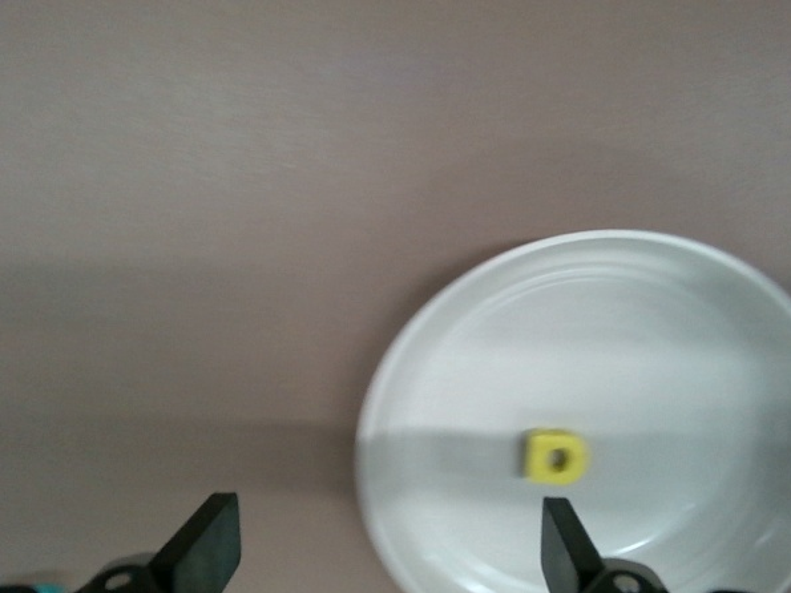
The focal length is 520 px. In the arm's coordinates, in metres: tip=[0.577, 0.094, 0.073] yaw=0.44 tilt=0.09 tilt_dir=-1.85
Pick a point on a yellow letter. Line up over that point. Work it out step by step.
Yellow letter: pixel (553, 458)
Spot straight below the gripper: (411, 430)
Offset right in the image ≈ 0.063 m
Offset up in the image ≈ -0.015 m
Image right, in the arm's axes = (cos(yaw), sin(yaw)) = (cos(0.44), sin(0.44)) = (0.905, 0.426)
Image up, in the arm's axes = (-sin(yaw), cos(yaw)) = (-0.426, 0.905)
Move = offset right · image right + offset up · image up = 0.063 · (0.905, 0.426) + (-0.015) · (-0.426, 0.905) = (0.063, 0.013) m
Goal = tip + move = (0.577, 0.094) + (0.063, 0.013) = (0.640, 0.107) m
Distance to move = √(0.063² + 0.013²) = 0.064 m
Lined up before moving (within 0.02 m)? 0.064 ≥ 0.02, so no
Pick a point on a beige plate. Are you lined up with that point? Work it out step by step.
Beige plate: pixel (439, 400)
Spot straight below the gripper: (411, 430)
Offset right in the image ≈ 0.011 m
Offset up in the image ≈ 0.012 m
Image right, in the arm's axes = (cos(yaw), sin(yaw)) = (cos(0.44), sin(0.44)) = (0.905, 0.426)
Image up, in the arm's axes = (-sin(yaw), cos(yaw)) = (-0.426, 0.905)
Move = offset right · image right + offset up · image up = 0.011 · (0.905, 0.426) + 0.012 · (-0.426, 0.905) = (0.005, 0.016) m
Goal = tip + move = (0.577, 0.094) + (0.005, 0.016) = (0.582, 0.110) m
Distance to move = √(0.005² + 0.016²) = 0.017 m
Lined up (within 0.02 m)? 0.017 < 0.02, so yes
